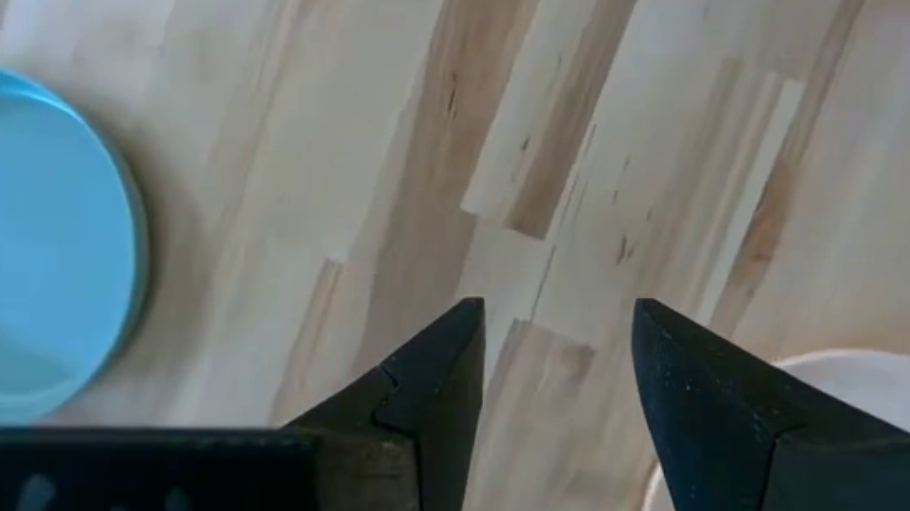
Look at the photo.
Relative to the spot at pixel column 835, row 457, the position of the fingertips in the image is higher.
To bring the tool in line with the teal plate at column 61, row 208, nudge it left.
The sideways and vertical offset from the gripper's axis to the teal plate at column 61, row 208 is 254 millimeters left and 32 millimeters down.
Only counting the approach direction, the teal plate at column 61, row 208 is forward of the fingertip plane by 176 millimeters.
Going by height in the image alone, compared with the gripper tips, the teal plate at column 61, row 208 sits higher.
